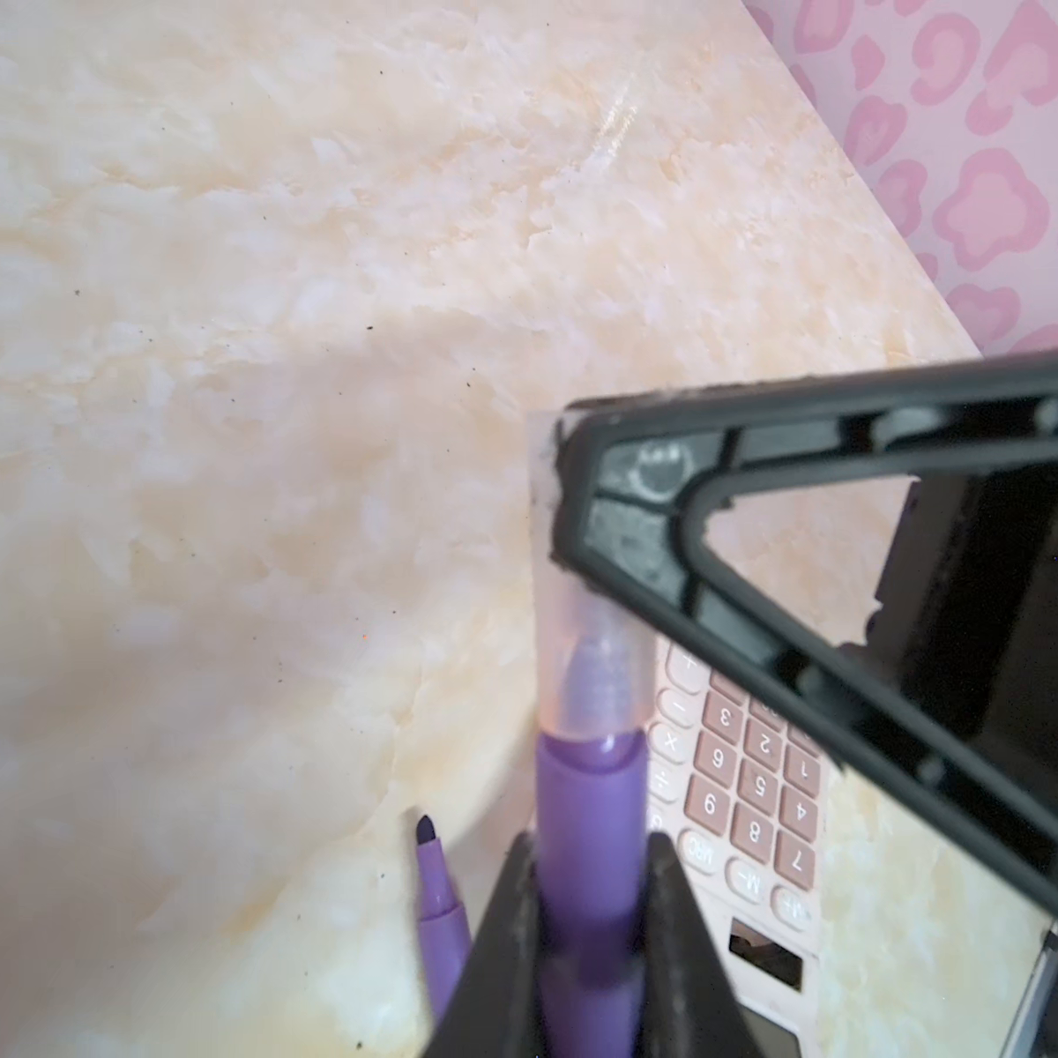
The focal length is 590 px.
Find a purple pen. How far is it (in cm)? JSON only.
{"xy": [596, 945], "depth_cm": 6.9}
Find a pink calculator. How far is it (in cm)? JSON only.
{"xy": [737, 777], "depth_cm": 23.3}
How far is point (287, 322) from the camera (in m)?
0.240
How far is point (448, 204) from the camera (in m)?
0.301
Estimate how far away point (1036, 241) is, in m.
0.506
